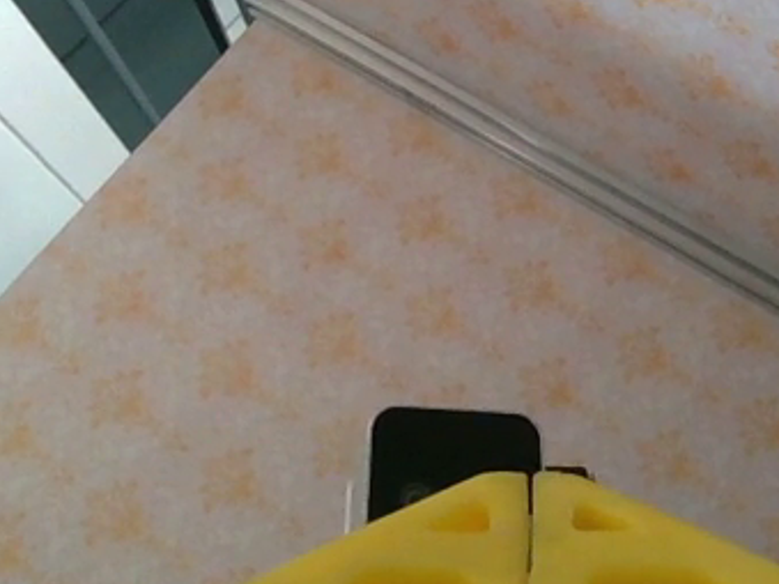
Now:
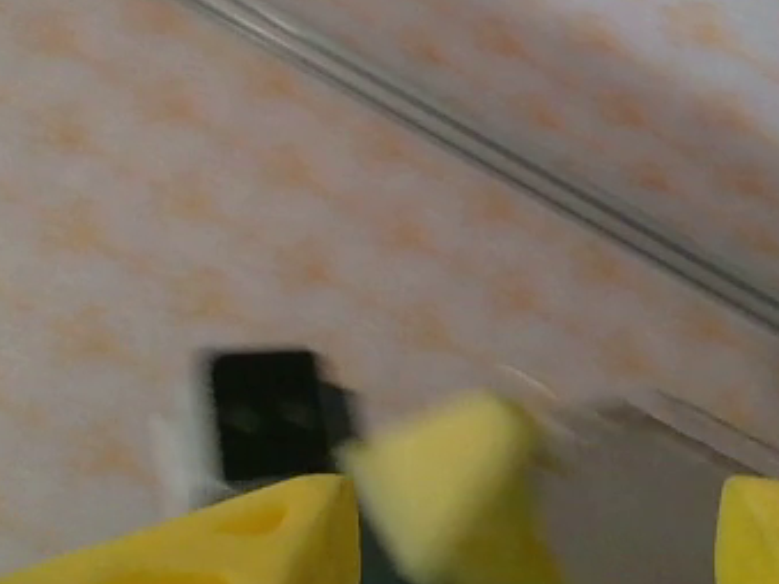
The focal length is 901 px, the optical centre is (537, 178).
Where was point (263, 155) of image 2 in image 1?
[512, 272]
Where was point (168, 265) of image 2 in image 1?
[421, 381]
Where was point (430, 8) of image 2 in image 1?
[680, 128]
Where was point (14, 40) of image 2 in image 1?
[295, 162]
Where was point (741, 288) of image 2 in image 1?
out of view
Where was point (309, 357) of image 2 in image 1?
moved
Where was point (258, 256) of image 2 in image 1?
[505, 375]
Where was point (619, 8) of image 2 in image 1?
out of view
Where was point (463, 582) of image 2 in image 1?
out of view
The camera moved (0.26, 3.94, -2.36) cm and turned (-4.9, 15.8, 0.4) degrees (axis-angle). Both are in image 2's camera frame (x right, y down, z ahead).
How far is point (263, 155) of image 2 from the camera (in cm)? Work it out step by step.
Match in image 1: (512, 272)
Lens distortion: small
With the camera's turn undone = (512, 272) rotated by (4.9, -15.8, -0.4) degrees = (256, 198)
Parallax in y = 198 - 155 = 43 px
Pixels from centre = 198 - 178 = 20 px
Depth = (focal length · move down - pixels from centre · move ahead) / parallax = (901 · 3.94 - 20 · (-2.36)) / 43 = (3549.94 - (-47.2)) / 43 = 3597.14 / 43 = 83.7 cm
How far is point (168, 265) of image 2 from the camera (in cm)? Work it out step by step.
Match in image 1: (421, 381)
Lens distortion: small
With the camera's turn undone = (421, 381) rotated by (4.9, -15.8, -0.4) degrees = (157, 315)
Parallax in y = 315 - 265 = 50 px
Pixels from centre = 315 - 178 = 137 px
Depth = (focal length · move down - pixels from centre · move ahead) / parallax = (901 · 3.94 - 137 · (-2.36)) / 50 = (3549.94 - (-323.32)) / 50 = 3873.26 / 50 = 77.5 cm
